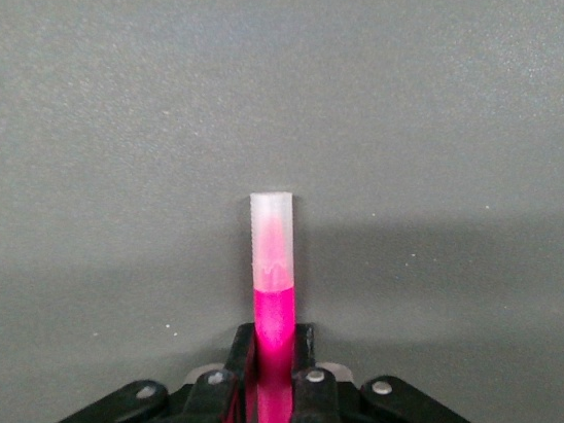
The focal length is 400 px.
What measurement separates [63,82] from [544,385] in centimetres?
22.6

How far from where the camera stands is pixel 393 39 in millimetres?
147

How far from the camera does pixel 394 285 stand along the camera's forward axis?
0.515 ft

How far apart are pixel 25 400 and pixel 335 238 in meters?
0.139

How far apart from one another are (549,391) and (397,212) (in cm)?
10.2

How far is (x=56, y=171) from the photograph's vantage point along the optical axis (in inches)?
6.00

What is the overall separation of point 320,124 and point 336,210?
0.033m

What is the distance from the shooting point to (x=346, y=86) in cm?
14.9

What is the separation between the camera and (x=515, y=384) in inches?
6.35

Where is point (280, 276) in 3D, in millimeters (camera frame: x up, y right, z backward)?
(-24, 0, -146)

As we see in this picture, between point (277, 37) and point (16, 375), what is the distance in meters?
0.165

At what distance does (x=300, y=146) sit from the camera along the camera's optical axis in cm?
15.1

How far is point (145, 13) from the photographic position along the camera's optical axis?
0.147 meters

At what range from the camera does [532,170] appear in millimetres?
152

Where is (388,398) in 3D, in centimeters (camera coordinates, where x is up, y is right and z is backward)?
(-5.0, 2.8, -10.4)

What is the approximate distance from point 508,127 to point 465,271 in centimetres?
5.9

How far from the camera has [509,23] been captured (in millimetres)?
147

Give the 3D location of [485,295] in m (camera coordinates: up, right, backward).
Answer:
(-0.034, 0.083, -0.157)
